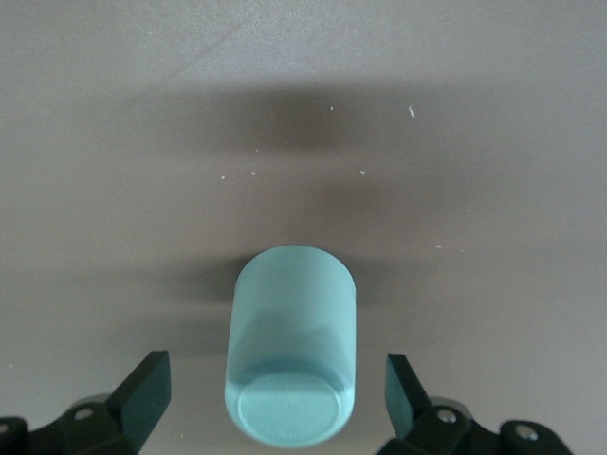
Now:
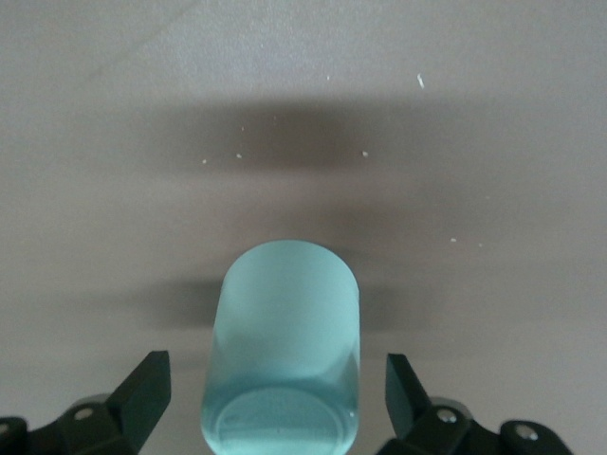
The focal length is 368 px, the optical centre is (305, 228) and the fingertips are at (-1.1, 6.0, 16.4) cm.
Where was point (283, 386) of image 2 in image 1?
[293, 371]
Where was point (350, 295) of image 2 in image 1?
[348, 295]
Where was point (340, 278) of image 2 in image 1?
[340, 279]
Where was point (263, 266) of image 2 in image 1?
[272, 270]
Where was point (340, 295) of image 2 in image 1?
[339, 295]
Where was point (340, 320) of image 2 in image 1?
[339, 317]
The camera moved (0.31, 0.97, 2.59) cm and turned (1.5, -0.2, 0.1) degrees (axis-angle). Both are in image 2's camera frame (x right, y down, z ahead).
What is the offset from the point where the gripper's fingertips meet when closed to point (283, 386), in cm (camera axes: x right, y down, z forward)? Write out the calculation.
Match in image 1: (293, 371)
Lens distortion: small, but there's too little parallax to triangulate reliably
Estimated depth ~ 11.9 cm
Right of the camera = (x - centre x) * depth / focal length = (283 - 305) * 11.9 / 368 = -0.7 cm
Down from the camera = (y - centre y) * depth / focal length = (386 - 228) * 11.9 / 368 = 5.1 cm
From the fingertips = (right, down, depth) - fingertips = (-0.7, 5.1, 11.9) - (-1.1, 6.0, 16.4) = (0.4, -0.9, -4.5) cm
Would closing now pinch that exact spot? maybe
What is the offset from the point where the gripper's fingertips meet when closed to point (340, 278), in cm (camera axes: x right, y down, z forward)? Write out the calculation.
Match in image 1: (340, 279)
Lens distortion: small
Corrected for the turn = (340, 279) rotated by (-1.5, 0.2, -0.1) degrees = (342, 289)
Shift in y = 289 - 278 = 11 px
Pixels from centre = 289 - 228 = 61 px
Depth = (focal length * move down - pixels from centre * move ahead) / shift = (368 * 0.97 - 61 * 2.59) / 11 = (356.96 - 157.99) / 11 = 198.97 / 11 = 18.1 cm
Right of the camera = (x - centre x) * depth / focal length = (340 - 305) * 18.1 / 368 = 1.7 cm
Down from the camera = (y - centre y) * depth / focal length = (278 - 228) * 18.1 / 368 = 2.5 cm
From the fingertips = (right, down, depth) - fingertips = (1.7, 2.5, 18.1) - (-1.1, 6.0, 16.4) = (2.8, -3.5, 1.7) cm
Would closing now pinch that exact spot? no
